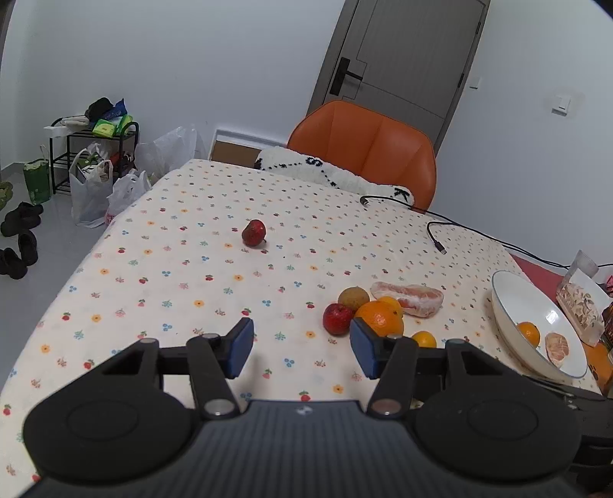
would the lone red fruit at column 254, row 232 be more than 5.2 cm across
nope
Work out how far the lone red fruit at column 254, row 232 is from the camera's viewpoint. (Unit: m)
Roughly 0.275 m.
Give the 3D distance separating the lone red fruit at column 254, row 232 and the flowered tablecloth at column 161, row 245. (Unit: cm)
approx 9.1 cm
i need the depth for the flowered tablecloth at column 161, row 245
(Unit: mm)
Close to 243 mm.
